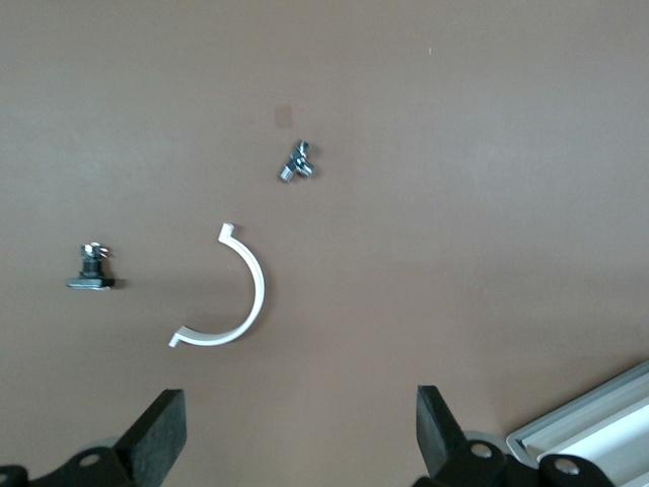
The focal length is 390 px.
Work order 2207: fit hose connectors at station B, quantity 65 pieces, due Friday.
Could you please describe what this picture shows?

A robot gripper's dark fingers reach in over a plain brownish surface holding two small metallic fittings and a curved plastic-looking piece, with part of a pale tray-like object at the lower right.

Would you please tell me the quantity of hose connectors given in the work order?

65 pieces

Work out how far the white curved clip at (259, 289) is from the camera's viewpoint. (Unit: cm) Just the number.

54.9

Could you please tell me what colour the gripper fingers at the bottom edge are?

The gripper fingers are black.

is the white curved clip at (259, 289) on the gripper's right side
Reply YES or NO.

NO.

